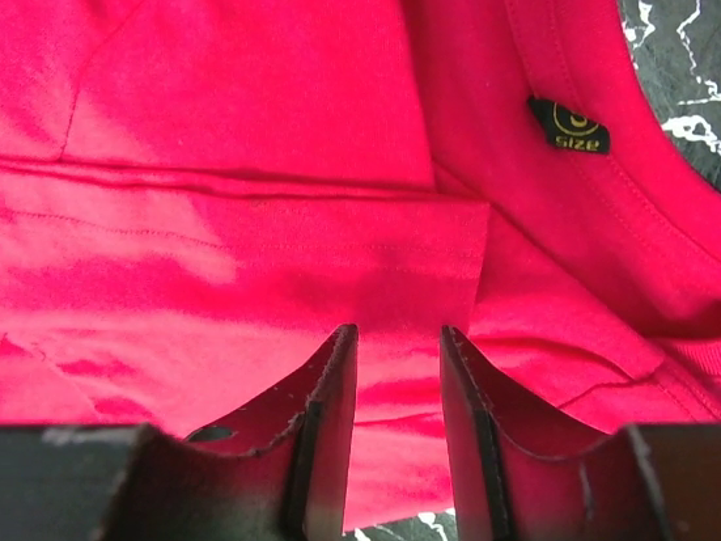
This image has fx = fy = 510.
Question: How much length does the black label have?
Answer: Approximately 21 millimeters.

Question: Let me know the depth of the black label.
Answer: Approximately 131 millimeters.

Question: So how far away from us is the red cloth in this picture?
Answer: Approximately 147 millimeters.

